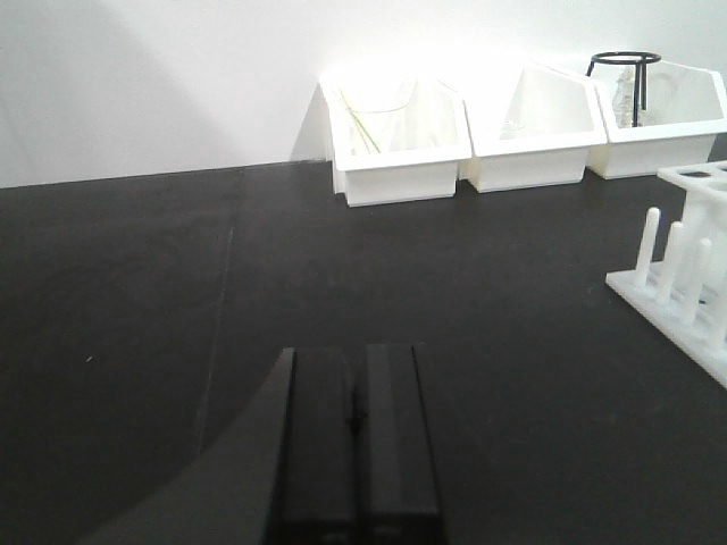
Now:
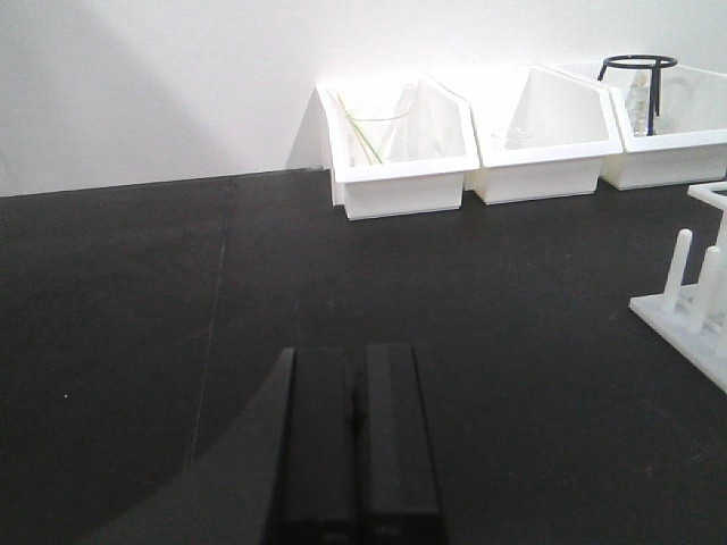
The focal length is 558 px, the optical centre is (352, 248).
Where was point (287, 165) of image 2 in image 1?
[292, 156]
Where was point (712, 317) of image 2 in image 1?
[678, 288]
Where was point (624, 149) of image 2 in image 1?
[608, 139]
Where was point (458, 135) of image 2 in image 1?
[452, 126]
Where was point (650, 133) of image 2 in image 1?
[634, 125]
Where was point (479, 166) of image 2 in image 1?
[472, 155]
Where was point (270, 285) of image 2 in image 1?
[276, 264]
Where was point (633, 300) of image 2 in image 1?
[608, 275]
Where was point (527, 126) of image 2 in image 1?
[520, 119]
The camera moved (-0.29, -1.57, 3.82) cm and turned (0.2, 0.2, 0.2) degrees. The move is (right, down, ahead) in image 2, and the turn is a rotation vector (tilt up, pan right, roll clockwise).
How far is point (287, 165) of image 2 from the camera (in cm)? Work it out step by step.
Match in image 1: (292, 156)
Lens distortion: small
Without the rotation = (292, 156) rotated by (-0.2, -0.2, -0.2) degrees = (290, 158)
Disparity in y = 158 - 165 = -7 px, too small to triangulate
Depth by eye ≈ 80.0 cm
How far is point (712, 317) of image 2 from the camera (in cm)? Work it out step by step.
Match in image 1: (678, 288)
Lens distortion: small
Without the rotation = (678, 288) rotated by (-0.2, -0.2, -0.2) degrees = (676, 289)
Disparity in x = 676 - 712 = -36 px
Pixels from centre = 676 - 352 = 324 px
Depth = (focal length × move right - pixels from centre × move ahead) / disparity = (558 × (-0.29) - 324 × 3.82) / (-36) = (-161.82 - 1237.68) / (-36) = -1399.5 / (-36) = 38.9 cm
